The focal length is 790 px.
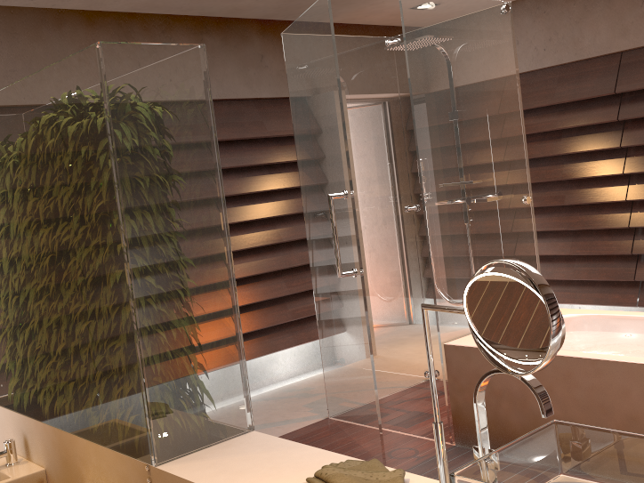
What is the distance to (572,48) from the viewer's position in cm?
580

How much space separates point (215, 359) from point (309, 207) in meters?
2.05

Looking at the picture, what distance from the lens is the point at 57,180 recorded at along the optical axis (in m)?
2.47

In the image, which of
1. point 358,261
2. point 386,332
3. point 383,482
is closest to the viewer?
point 383,482

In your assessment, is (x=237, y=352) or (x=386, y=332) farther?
(x=386, y=332)

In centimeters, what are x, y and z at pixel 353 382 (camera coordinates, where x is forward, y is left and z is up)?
(399, -16, -71)

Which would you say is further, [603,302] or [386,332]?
[603,302]

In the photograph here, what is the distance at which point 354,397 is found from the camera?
401cm

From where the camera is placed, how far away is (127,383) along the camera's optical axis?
7.52ft

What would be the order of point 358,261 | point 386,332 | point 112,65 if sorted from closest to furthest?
point 112,65 < point 358,261 < point 386,332

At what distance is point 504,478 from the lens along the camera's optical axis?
4.95 ft

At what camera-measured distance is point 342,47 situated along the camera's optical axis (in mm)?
4685

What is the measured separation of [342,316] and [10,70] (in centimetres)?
236

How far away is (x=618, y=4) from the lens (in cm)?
550

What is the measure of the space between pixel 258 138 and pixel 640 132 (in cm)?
267

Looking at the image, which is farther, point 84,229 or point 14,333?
point 14,333

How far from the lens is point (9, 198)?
280 cm

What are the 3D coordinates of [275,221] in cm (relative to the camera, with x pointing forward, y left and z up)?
(570, 34, 14)

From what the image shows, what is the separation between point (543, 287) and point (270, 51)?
480 centimetres

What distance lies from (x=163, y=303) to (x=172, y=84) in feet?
2.10

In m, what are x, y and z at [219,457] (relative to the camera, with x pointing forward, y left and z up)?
(2.26, 0.29, -0.61)

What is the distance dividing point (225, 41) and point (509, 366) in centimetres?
456

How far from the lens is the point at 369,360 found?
12.1 ft
